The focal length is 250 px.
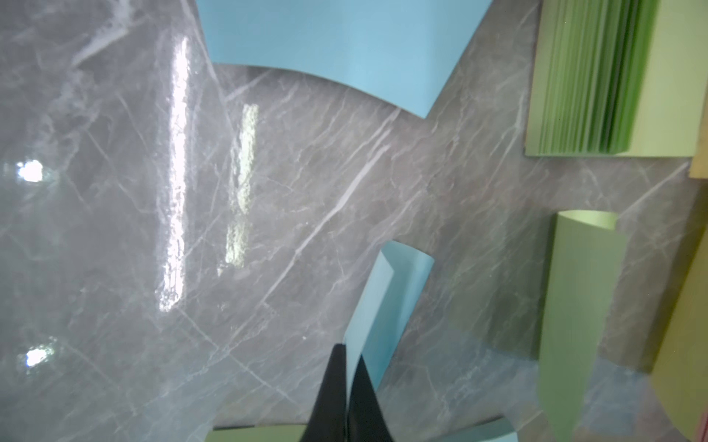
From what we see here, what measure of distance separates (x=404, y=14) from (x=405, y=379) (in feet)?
0.498

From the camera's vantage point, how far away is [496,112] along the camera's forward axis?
10.8 centimetres

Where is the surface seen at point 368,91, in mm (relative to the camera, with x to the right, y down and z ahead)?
(9, -46, 99)

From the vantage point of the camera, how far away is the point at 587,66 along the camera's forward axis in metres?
0.089

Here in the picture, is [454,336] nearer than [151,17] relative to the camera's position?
No

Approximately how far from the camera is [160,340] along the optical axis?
0.108m

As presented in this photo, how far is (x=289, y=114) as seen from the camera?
0.325 feet

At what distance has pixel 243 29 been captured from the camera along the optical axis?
0.295ft

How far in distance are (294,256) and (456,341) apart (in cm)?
9.0

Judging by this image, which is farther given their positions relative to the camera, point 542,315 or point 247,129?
point 542,315

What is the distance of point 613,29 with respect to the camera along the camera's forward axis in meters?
0.083

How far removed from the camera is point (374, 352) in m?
0.111

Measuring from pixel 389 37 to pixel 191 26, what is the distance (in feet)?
0.242

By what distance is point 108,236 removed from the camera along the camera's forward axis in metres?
0.099

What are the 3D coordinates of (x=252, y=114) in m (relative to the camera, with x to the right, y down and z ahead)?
(-0.037, -0.037, 0.098)

